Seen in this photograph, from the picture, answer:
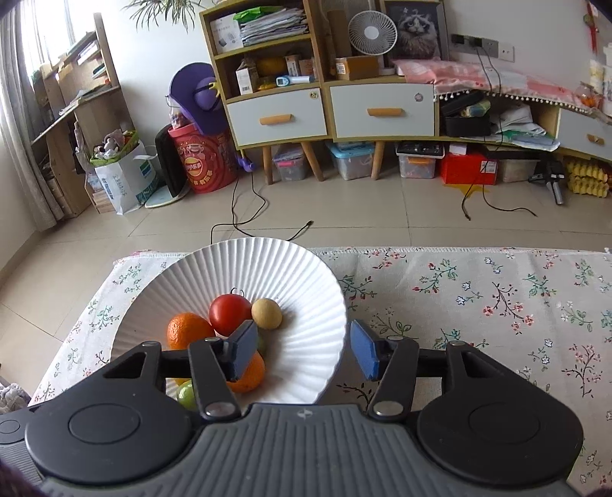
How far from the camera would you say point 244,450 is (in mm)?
43

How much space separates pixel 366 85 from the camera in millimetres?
793

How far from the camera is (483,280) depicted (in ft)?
0.78

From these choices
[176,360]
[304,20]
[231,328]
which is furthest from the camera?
[304,20]

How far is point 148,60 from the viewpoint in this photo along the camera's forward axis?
1.02m

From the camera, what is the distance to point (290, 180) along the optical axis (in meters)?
1.16

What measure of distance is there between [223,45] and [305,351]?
1067mm

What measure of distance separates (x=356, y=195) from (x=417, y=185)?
0.24 m

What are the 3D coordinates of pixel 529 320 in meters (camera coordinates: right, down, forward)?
(0.204, 0.055, 0.193)

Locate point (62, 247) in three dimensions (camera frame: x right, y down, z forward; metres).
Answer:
(-1.461, -0.074, 1.264)

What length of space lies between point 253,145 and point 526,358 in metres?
1.07

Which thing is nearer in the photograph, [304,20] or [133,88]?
[304,20]

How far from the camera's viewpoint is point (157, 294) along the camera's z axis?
257mm

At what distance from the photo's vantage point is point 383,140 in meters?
0.93

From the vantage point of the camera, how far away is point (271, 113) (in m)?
0.92

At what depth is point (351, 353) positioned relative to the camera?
212mm

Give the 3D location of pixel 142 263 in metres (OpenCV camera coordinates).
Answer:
(-0.230, 0.006, 0.362)

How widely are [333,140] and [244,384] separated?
0.95m

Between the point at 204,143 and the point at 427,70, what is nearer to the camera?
the point at 427,70

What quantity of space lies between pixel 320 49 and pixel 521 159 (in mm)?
851

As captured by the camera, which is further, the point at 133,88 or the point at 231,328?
the point at 133,88

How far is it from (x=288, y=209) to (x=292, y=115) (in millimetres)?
344

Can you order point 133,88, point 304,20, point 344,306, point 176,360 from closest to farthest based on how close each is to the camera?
point 176,360
point 344,306
point 304,20
point 133,88
